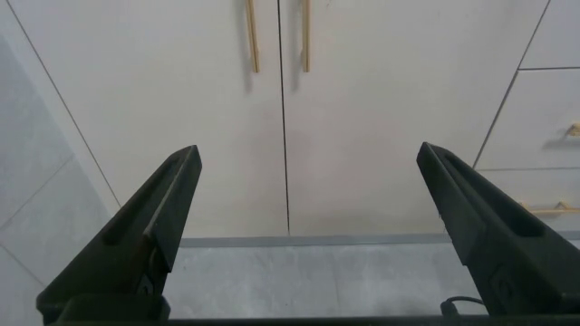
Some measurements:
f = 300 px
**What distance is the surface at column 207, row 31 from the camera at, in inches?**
18.0 inches or so.

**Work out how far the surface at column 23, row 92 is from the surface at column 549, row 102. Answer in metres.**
Approximately 0.943 metres.

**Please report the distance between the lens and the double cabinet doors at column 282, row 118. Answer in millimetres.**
Close to 555 millimetres.

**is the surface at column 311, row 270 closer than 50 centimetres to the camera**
No.

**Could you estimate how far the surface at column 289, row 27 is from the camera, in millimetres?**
About 454 millimetres from the camera.

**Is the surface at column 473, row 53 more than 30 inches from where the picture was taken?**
No.

